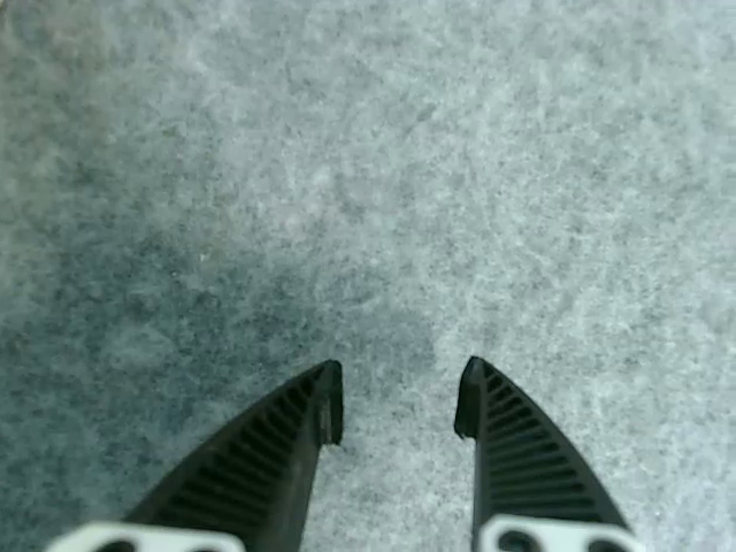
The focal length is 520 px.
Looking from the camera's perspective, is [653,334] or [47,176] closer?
[47,176]

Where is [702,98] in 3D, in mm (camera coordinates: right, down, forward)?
(100, -56, 162)

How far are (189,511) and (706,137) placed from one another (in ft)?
0.56

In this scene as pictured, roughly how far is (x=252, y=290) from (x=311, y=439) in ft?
0.16

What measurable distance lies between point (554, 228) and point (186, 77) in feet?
0.36

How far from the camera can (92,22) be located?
137mm

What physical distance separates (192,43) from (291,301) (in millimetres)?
74

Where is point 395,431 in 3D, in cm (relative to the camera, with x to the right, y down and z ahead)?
(0.4, 4.1, 13.6)

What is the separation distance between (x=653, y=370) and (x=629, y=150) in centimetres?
6.5

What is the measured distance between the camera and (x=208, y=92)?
13.8 cm

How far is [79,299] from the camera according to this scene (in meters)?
0.13

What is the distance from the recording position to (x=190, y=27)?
0.14 metres

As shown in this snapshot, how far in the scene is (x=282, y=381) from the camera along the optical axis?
0.13 meters

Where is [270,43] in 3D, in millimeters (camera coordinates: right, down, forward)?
(-30, -64, 142)

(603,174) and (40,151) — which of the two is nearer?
(40,151)

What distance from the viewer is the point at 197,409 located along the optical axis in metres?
0.13

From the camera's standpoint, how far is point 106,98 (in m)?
0.13

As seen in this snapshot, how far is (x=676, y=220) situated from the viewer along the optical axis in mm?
155

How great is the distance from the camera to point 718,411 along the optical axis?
5.89 inches

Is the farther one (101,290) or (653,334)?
(653,334)

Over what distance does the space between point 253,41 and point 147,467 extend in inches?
4.46
